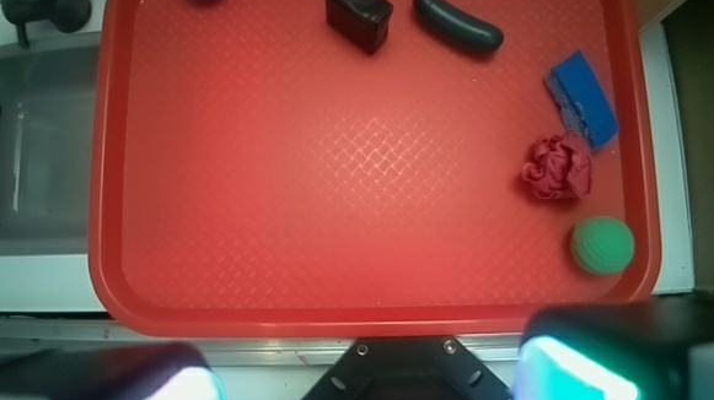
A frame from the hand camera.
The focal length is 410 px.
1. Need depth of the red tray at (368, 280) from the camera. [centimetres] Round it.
30 cm from the camera.
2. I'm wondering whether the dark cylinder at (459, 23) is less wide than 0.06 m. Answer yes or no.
Yes
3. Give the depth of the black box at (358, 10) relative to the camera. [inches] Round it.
It's about 11 in away.
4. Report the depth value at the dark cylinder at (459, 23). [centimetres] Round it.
30 cm from the camera.
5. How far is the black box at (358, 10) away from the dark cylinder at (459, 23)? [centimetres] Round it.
About 8 cm apart.
